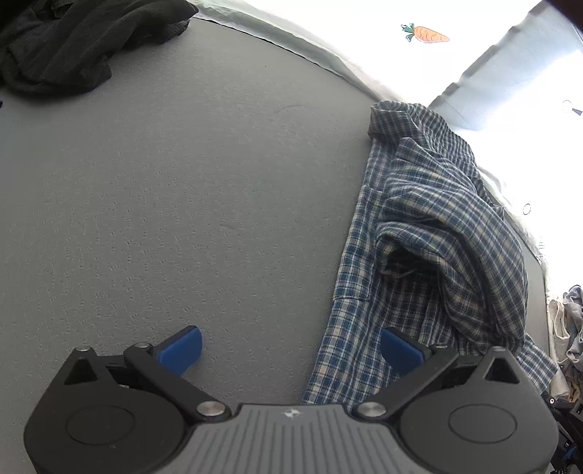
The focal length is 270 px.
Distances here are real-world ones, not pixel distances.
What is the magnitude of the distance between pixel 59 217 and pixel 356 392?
0.231 meters

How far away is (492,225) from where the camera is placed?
15.2 centimetres

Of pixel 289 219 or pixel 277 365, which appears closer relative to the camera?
pixel 277 365

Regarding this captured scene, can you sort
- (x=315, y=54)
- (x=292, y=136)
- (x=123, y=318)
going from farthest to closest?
(x=315, y=54), (x=292, y=136), (x=123, y=318)

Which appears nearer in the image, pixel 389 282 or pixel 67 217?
pixel 67 217

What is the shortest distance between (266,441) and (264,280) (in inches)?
5.27

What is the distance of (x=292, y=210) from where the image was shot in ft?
0.691

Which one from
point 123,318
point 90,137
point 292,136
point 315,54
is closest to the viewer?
point 123,318

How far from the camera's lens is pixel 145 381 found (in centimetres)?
7.4

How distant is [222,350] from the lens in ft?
0.500

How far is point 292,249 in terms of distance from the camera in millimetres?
197

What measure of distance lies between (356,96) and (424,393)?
1.331ft

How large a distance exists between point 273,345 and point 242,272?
0.051 m

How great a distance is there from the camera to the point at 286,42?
0.331 m

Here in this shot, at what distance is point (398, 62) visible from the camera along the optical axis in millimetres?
318

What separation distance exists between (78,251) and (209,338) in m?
0.103

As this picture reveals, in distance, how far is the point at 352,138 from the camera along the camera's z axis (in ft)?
0.946

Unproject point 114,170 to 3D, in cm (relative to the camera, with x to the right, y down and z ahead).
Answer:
(-13.0, -7.0, 16.1)

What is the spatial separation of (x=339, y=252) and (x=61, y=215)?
21.2 cm

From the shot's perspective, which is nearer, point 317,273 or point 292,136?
point 317,273

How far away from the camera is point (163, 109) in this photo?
0.648 feet

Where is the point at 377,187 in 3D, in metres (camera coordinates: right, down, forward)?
(0.083, -0.076, 0.247)

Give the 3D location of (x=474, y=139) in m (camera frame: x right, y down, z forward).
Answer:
(0.330, -0.228, 0.367)
